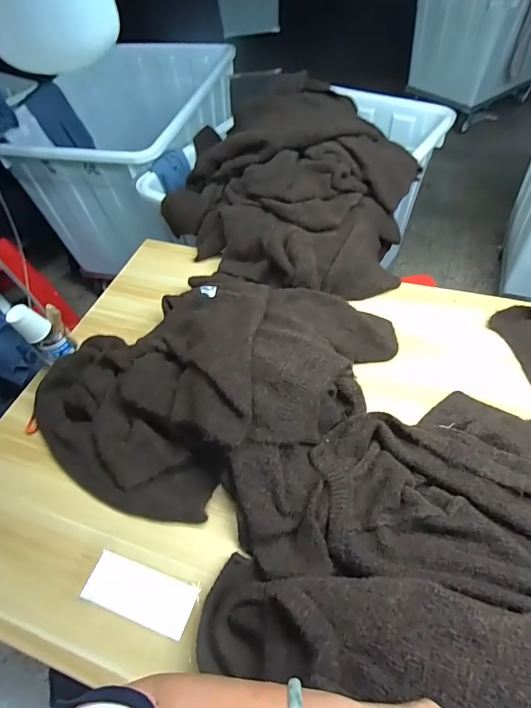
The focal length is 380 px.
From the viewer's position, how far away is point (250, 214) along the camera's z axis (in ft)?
3.412

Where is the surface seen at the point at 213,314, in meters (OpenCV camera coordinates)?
(-0.108, -0.079, 0.806)

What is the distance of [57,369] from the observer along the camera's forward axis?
85.5cm

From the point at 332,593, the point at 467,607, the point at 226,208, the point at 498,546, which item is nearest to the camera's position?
the point at 467,607

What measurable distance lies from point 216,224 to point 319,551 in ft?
2.847

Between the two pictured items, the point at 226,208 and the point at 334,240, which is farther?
the point at 226,208

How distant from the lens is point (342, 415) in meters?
0.698

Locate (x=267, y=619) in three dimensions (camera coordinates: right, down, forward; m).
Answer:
(0.003, 0.364, 0.495)

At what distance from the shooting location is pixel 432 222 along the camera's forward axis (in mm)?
2390

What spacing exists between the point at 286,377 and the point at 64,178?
4.510 feet

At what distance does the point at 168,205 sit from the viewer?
122.9 centimetres

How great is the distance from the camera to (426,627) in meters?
0.420

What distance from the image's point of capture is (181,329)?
81.0cm

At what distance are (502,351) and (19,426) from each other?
1072 millimetres

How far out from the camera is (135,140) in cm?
204.2

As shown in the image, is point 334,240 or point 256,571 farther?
point 334,240

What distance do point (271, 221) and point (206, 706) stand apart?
964 mm

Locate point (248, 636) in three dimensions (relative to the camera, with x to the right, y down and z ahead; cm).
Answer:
(-2.4, 40.7, 51.7)

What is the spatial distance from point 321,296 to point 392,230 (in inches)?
15.75

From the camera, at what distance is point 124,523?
0.664m

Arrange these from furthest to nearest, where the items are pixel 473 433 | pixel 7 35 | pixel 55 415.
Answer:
pixel 55 415, pixel 473 433, pixel 7 35

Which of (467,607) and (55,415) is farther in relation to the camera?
(55,415)

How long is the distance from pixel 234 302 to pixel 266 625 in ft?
1.869
